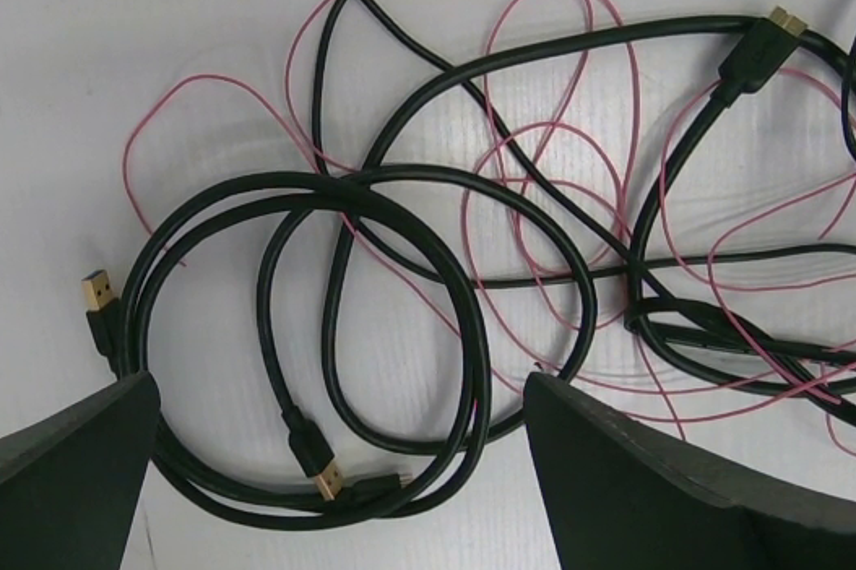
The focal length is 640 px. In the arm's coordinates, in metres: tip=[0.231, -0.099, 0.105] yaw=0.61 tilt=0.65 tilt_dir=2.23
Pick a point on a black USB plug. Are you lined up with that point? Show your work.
Black USB plug: pixel (769, 44)
Spot straight below the gripper: (350, 298)
Error right in the picture: about 0.136 m
Error up in the picture: about 0.088 m
Picture right, in the arm's axes = (cos(yaw), sin(yaw)) = (cos(0.61), sin(0.61)) = (0.820, 0.573)
Picture up, in the arm's axes = (-sin(yaw), cos(yaw)) = (-0.573, 0.820)
Move = error right * picture right + error up * picture up = 0.136 * (0.820, 0.573) + 0.088 * (-0.573, 0.820) = (0.061, 0.150) m
Goal = tip + move = (0.231, -0.099) + (0.061, 0.150) = (0.292, 0.051) m
Distance to move = sqrt(0.061^2 + 0.150^2) = 0.162 m
Lined up (within 0.02 m)? 0.162 >= 0.02, so no
